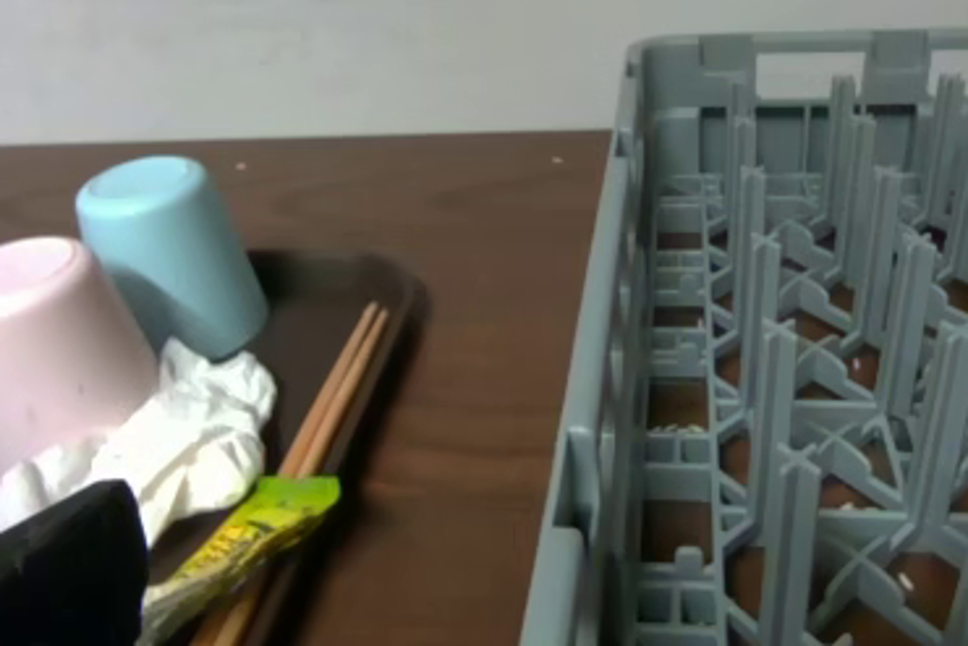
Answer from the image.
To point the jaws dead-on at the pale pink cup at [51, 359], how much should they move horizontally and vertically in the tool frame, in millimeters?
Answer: To line the gripper up with the pale pink cup at [51, 359] in its own frame, it should move 198 millimeters to the left and 98 millimeters down.
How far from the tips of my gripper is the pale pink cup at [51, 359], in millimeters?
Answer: About 292 millimeters from the pale pink cup at [51, 359].
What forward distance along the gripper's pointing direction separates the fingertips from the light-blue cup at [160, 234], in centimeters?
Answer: 26.4 centimeters or so.
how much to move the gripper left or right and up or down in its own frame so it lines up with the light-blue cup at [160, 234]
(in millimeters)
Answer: The alignment correction needed for the light-blue cup at [160, 234] in the end effector's frame is 188 millimeters to the left and 80 millimeters down.
